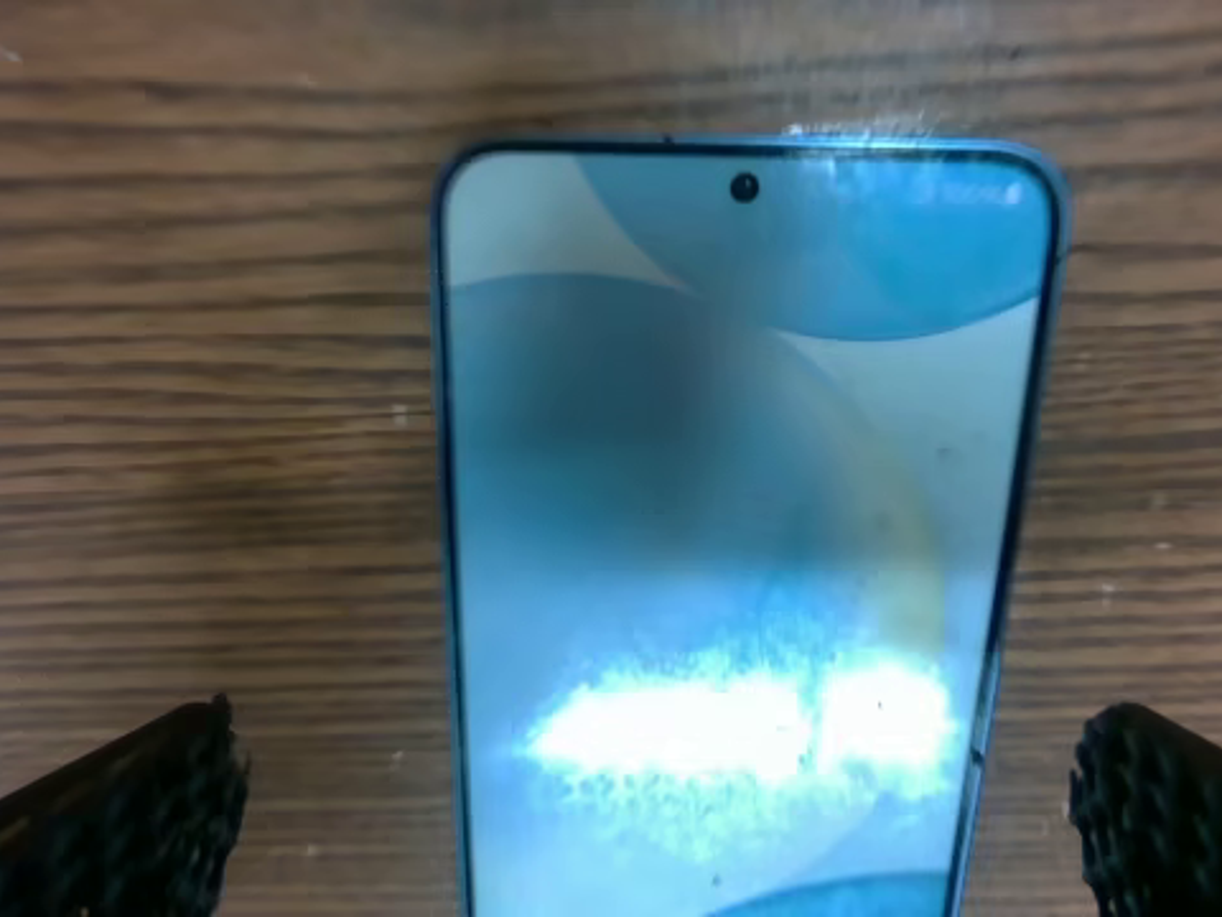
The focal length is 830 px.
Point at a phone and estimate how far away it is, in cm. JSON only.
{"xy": [744, 314], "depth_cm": 10.5}
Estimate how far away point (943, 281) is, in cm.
10.4
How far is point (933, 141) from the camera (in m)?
0.102
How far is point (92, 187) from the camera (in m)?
0.109
